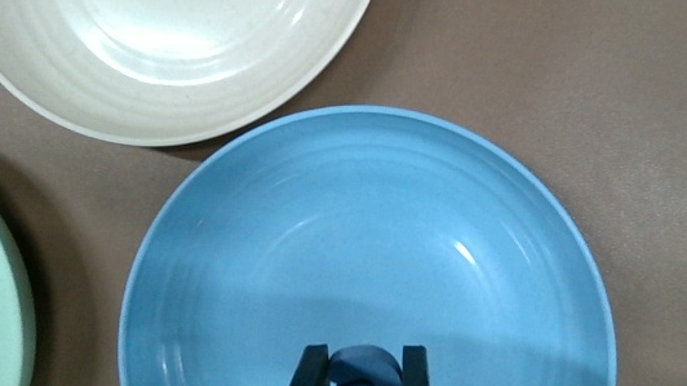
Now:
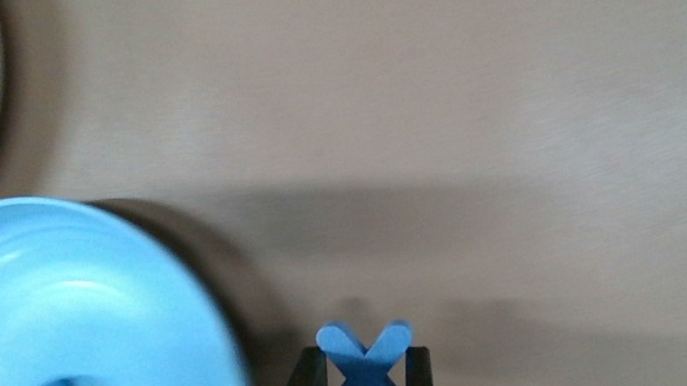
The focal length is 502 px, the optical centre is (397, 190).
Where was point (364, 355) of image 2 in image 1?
moved
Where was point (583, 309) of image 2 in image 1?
out of view
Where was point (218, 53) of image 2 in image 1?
[640, 19]
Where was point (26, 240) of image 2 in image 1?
[394, 164]
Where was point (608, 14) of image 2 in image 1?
out of view
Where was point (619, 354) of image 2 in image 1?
out of view
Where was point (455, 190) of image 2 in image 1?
out of view
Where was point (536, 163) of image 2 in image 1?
out of view
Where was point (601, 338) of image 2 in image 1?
out of view
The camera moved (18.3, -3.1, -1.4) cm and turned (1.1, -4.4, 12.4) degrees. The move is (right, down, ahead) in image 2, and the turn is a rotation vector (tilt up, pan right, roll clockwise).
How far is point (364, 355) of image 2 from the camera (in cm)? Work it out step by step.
Match in image 1: it moved, so can't triangulate
Depth by eye ≈ 14.1 cm
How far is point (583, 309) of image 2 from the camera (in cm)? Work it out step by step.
Match in image 1: out of view, so can't triangulate
Depth by eye ≈ 19.6 cm
